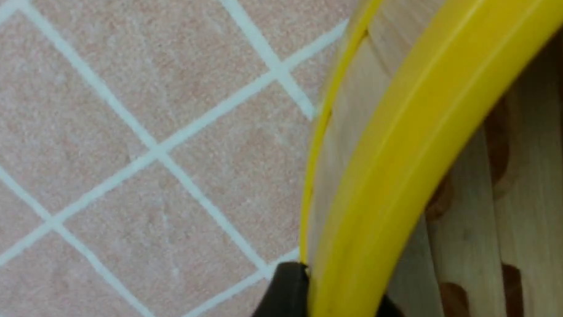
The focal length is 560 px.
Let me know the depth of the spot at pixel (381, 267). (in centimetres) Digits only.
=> 7.3
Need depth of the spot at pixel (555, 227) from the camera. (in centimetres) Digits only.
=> 13.4
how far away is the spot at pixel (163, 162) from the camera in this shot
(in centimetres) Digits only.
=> 14.5
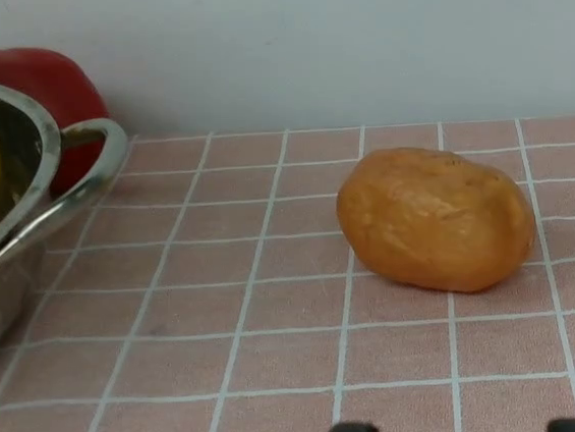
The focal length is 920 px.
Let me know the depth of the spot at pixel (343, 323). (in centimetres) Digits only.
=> 41.2
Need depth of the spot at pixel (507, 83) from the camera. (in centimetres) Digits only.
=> 56.1
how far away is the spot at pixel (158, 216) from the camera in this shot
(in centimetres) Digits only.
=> 52.0
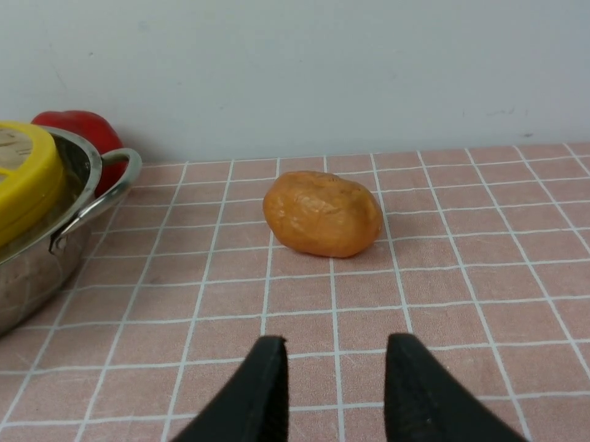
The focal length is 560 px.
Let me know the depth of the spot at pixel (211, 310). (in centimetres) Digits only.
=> 38.9
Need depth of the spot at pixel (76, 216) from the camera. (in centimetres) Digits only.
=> 38.0
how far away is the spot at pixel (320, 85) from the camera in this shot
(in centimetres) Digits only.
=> 54.6
